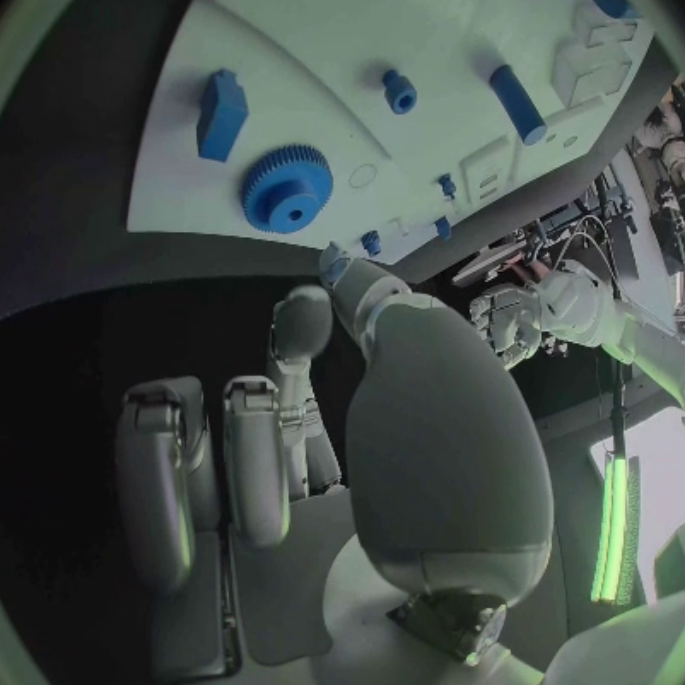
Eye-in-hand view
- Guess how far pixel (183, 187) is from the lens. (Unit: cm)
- 10 centimetres.
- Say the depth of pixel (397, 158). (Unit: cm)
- 16 centimetres.
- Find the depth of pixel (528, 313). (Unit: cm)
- 30 centimetres.
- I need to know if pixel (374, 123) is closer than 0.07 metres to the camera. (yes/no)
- No.
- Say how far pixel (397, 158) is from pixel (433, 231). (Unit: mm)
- 223 millimetres.
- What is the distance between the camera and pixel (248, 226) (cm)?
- 17 centimetres.
